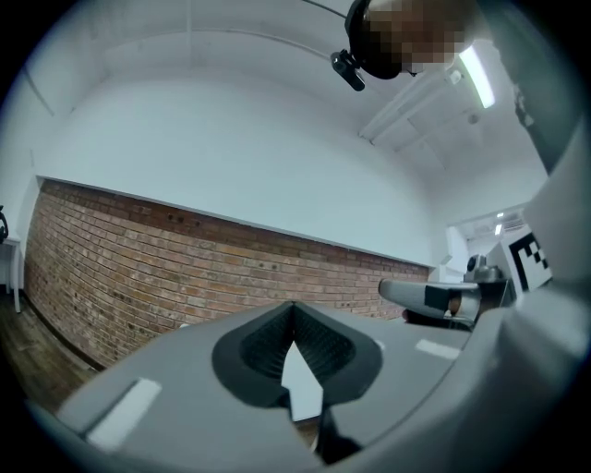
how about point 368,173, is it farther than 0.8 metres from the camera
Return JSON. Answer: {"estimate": true}
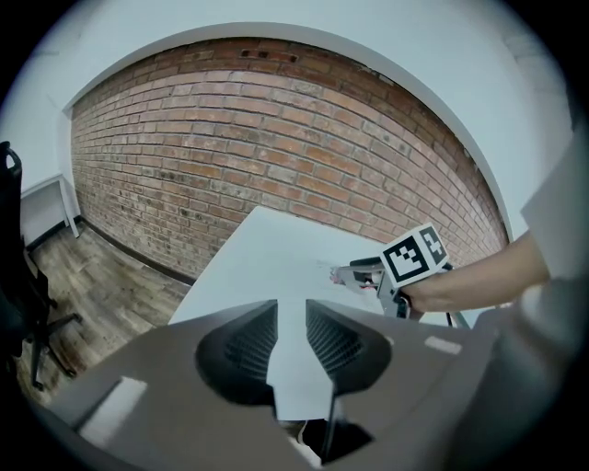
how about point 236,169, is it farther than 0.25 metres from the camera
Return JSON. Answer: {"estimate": true}
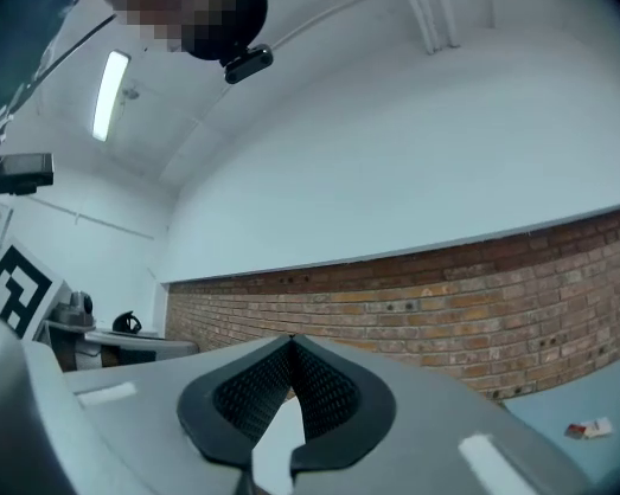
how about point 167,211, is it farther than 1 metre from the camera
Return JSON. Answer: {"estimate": true}
